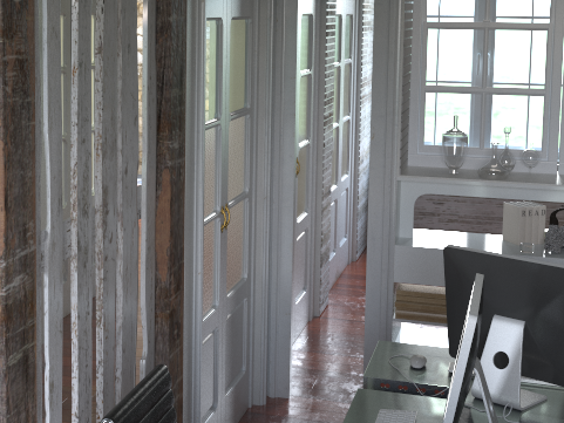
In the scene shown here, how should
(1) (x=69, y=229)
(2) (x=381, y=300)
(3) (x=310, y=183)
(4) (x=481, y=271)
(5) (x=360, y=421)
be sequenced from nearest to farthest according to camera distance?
(1) (x=69, y=229) → (5) (x=360, y=421) → (4) (x=481, y=271) → (2) (x=381, y=300) → (3) (x=310, y=183)

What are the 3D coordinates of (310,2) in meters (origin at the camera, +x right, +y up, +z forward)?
(0.17, 1.27, 6.29)

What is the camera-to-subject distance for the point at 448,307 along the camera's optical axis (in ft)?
12.3

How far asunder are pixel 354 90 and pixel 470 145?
2794 millimetres

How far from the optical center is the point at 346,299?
24.4 feet

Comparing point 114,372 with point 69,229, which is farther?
point 114,372

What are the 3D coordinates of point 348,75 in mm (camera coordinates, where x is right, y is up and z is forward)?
(511, 1045, 8018)

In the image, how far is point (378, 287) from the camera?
5.33m

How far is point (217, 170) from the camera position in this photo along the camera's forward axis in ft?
15.0

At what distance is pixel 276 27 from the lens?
5188 millimetres

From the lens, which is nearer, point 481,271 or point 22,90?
point 22,90

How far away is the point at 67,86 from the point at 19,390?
13.4 feet

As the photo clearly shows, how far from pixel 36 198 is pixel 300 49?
11.9 ft

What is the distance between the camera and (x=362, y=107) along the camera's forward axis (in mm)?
8364

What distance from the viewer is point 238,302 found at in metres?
5.05

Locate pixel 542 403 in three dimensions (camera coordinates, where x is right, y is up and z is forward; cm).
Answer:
(85, -62, 361)

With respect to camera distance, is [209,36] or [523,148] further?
[523,148]

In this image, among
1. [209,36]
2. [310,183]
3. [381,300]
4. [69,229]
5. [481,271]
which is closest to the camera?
[69,229]

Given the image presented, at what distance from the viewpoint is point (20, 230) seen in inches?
103

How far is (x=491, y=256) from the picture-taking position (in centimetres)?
357

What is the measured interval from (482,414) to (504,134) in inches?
88.2

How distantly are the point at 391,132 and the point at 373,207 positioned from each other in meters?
0.39

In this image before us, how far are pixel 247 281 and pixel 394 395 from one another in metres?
1.70
